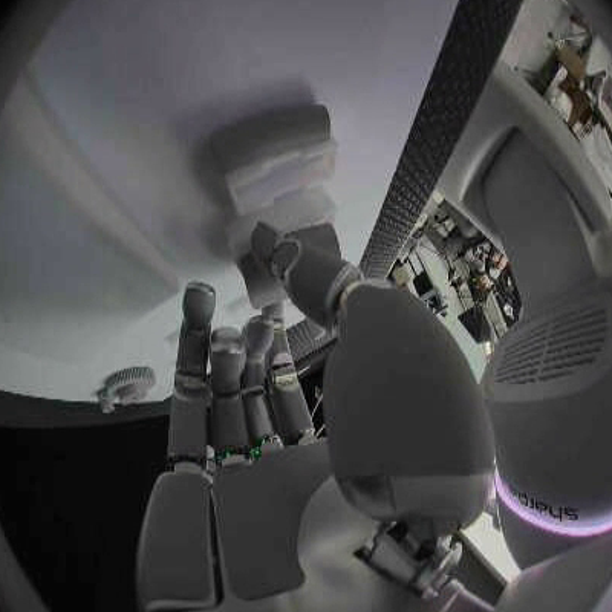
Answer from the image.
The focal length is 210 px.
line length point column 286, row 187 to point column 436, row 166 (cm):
16.5
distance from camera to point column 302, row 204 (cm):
11.7
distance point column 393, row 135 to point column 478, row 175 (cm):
25.2
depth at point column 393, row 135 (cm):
11.0
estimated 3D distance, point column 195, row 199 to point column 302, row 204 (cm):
6.0
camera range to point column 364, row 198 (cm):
15.2
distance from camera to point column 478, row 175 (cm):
22.9
